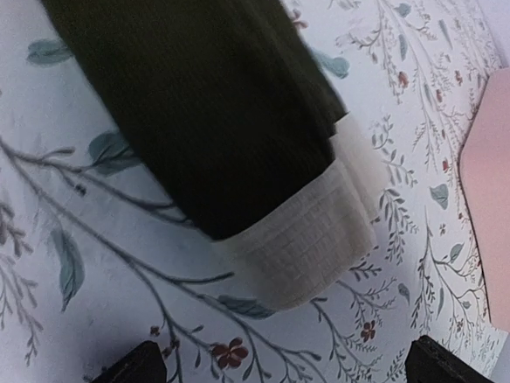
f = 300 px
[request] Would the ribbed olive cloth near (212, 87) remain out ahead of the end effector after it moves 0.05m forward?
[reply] No.
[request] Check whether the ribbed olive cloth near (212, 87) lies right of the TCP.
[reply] No.
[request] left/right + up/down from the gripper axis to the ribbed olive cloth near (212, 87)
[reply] Left: 0.021m; up: 0.084m.
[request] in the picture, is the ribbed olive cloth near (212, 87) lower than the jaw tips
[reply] No.
